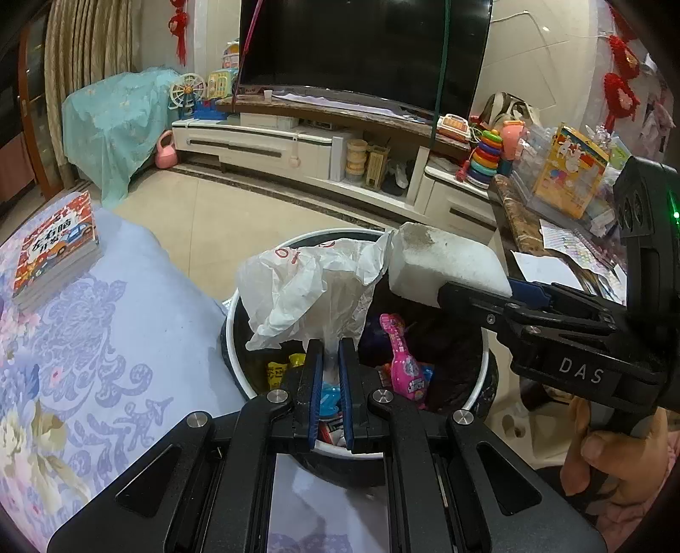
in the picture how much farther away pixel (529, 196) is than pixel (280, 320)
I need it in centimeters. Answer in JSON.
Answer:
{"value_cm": 38.5}
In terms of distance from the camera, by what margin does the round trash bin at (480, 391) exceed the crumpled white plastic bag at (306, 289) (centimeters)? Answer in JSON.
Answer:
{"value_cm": 4.9}
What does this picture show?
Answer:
A living room seen from a black gripper that is holding a white plastic bag over a round container of colorful items, with a TV on a cabinet behind and a second gripper holding a white block at the right.
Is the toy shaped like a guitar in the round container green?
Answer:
No, it's pink.
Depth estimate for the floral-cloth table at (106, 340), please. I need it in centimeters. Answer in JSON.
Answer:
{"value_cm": 16.9}
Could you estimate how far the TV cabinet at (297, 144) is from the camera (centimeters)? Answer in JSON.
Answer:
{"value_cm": 109.5}
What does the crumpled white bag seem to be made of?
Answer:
Thin plastic.
